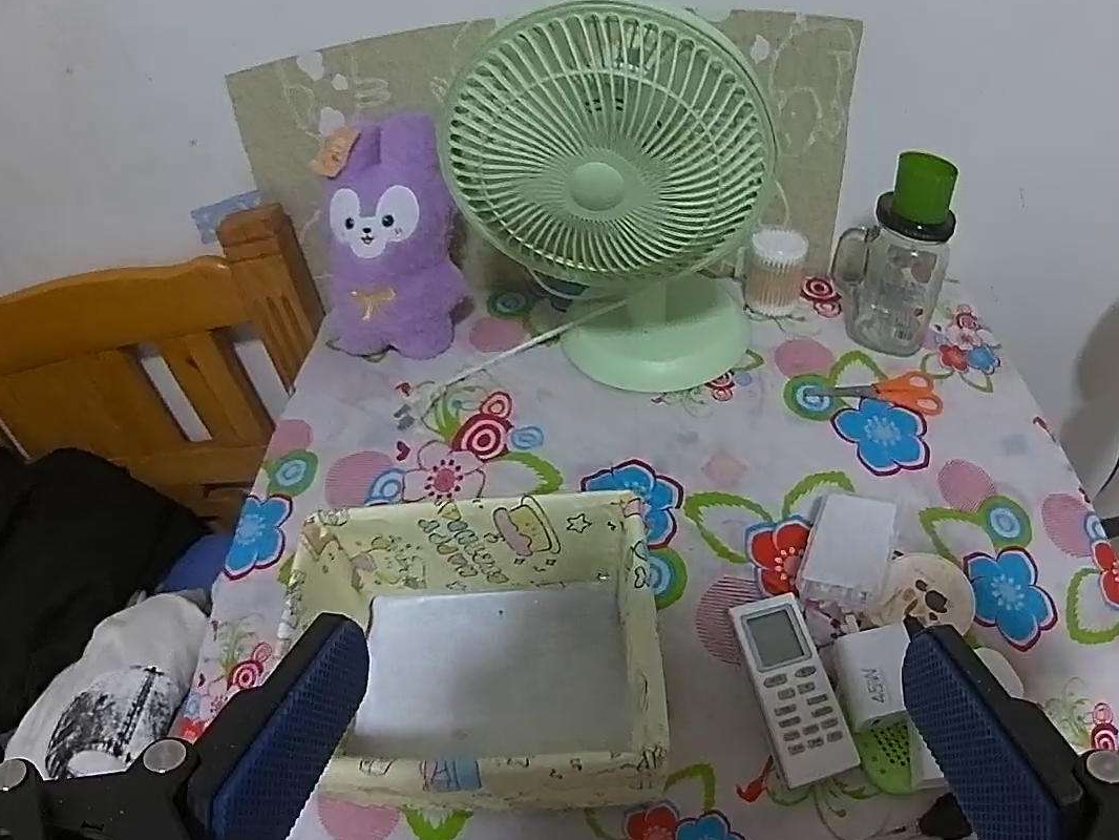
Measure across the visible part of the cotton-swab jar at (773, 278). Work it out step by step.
Physical size ≈ 9.1 cm
Opposite edges: (769, 317), (779, 226)
Apparent size = √((779 - 769)² + (317 - 226)²) = 92 px
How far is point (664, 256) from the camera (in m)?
0.417
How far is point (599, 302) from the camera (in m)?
0.598
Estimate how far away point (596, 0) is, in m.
0.298
